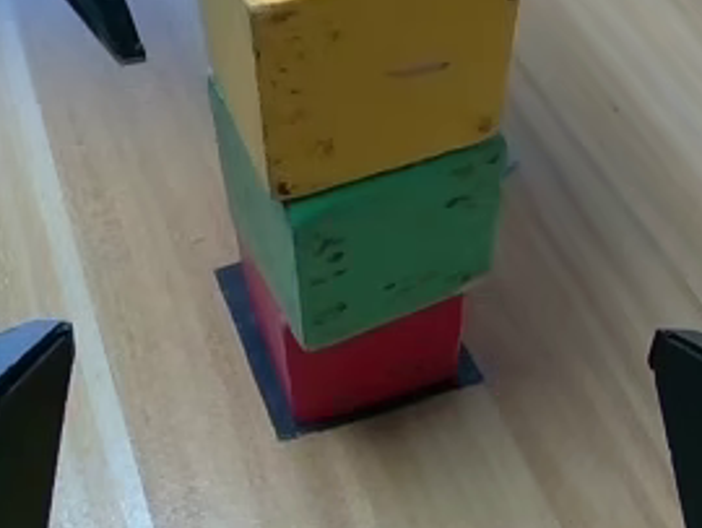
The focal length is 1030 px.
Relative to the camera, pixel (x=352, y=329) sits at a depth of 7.8 inches.
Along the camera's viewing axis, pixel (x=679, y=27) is 12.5 inches out.
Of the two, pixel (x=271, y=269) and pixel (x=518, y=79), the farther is pixel (x=518, y=79).
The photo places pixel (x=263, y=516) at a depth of 8.7 inches.
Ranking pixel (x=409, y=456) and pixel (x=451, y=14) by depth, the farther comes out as pixel (x=409, y=456).
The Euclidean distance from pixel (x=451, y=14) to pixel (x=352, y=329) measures 2.6 inches.
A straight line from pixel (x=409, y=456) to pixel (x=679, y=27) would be 6.6 inches long.
